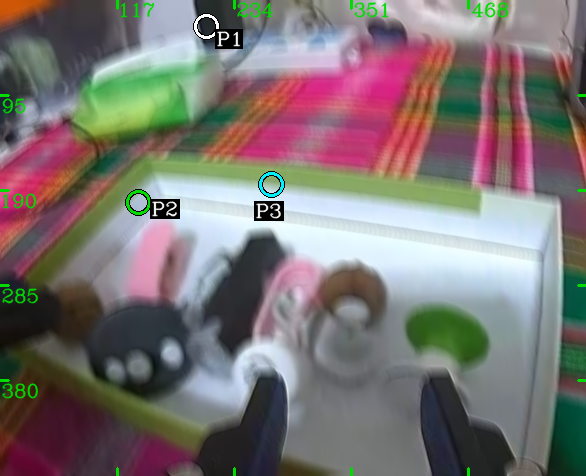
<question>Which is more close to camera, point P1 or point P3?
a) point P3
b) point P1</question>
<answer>a</answer>
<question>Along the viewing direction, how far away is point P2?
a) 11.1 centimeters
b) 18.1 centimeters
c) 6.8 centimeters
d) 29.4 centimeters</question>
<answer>d</answer>
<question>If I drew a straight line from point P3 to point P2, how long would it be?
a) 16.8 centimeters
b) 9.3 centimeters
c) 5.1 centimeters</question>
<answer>b</answer>
